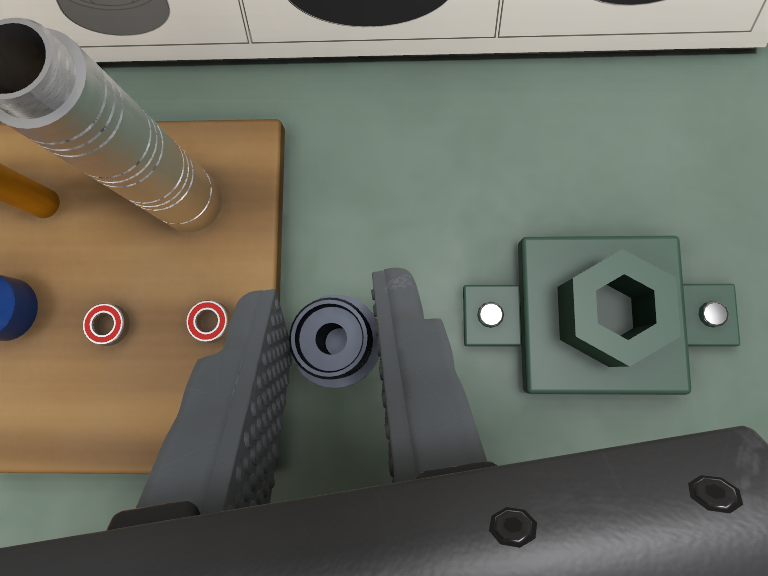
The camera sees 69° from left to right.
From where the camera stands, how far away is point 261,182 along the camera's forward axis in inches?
8.77

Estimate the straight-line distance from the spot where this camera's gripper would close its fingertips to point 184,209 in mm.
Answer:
80

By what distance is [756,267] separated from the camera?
0.719 feet

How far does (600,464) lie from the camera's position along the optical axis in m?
0.06

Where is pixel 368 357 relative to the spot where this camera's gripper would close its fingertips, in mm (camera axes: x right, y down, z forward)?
(10, 12, -4)

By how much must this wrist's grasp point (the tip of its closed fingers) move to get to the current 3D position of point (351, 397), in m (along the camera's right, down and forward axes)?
(0.002, 0.036, 0.066)

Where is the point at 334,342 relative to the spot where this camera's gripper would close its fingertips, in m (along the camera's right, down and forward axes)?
(0.000, 0.009, 0.008)

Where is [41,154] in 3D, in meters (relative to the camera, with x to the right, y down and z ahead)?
(-0.140, -0.055, 0.228)

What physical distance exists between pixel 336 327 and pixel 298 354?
2.1 centimetres

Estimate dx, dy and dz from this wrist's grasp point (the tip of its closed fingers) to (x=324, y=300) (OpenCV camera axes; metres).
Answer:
(0.000, -0.003, -0.012)

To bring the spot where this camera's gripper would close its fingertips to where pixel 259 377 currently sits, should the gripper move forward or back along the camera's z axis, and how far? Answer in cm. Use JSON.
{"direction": "back", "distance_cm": 3.8}

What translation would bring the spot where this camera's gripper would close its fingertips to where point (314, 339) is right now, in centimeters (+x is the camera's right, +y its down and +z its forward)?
(-0.3, 0.7, -0.9)

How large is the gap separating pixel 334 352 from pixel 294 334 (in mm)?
23

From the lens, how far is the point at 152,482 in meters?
0.09

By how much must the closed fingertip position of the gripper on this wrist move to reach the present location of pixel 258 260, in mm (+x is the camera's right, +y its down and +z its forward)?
(-35, -17, 66)

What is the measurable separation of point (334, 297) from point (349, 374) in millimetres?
23

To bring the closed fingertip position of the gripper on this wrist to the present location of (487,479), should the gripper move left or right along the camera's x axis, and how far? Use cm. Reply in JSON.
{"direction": "right", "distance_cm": 2.6}

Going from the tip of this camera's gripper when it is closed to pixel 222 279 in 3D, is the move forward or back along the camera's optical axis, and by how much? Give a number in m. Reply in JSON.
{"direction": "forward", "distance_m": 0.065}

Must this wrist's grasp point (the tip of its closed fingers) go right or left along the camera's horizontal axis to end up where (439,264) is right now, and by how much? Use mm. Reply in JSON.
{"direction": "right", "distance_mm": 37}

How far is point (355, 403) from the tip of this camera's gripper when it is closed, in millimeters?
77
